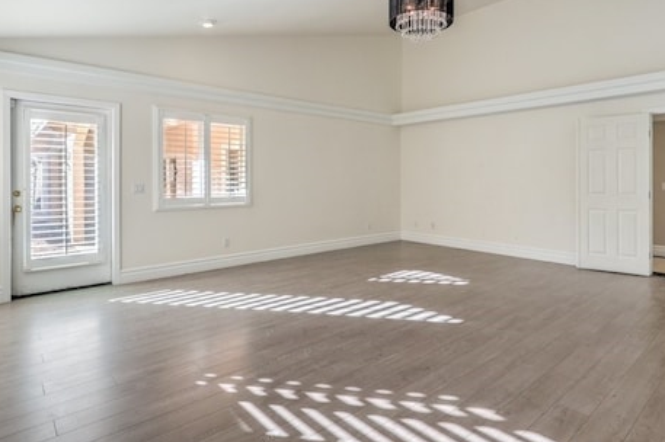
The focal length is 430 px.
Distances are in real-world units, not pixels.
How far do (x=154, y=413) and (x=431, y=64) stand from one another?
759 cm

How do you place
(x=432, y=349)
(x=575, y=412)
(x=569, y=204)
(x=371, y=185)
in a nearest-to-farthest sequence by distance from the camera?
(x=575, y=412) → (x=432, y=349) → (x=569, y=204) → (x=371, y=185)

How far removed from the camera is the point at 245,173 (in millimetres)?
6531

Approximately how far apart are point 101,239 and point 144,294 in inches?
38.0

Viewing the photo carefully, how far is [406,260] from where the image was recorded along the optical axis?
679 cm

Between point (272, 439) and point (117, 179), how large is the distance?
13.7ft

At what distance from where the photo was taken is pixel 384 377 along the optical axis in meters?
2.94

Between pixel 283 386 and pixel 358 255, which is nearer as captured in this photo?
pixel 283 386

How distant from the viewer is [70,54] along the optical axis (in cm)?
491

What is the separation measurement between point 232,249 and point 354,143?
3.06 meters

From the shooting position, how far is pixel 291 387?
2813 mm

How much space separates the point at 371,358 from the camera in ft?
10.6

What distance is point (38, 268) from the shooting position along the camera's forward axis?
496cm

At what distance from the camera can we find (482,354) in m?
3.28

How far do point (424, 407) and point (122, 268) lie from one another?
4.33 metres

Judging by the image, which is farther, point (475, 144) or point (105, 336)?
point (475, 144)

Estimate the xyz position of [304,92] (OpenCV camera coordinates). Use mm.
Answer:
(-464, -2200, 7135)

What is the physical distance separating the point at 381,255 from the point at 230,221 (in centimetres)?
258

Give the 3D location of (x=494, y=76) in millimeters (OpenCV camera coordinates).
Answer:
(2831, -2540, 7223)

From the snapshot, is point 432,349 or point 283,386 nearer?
point 283,386

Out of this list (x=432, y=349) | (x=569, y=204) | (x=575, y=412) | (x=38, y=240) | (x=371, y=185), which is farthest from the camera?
(x=371, y=185)

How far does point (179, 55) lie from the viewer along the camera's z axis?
18.8 ft

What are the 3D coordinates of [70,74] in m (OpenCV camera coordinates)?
(-3.01, -1.69, 4.89)
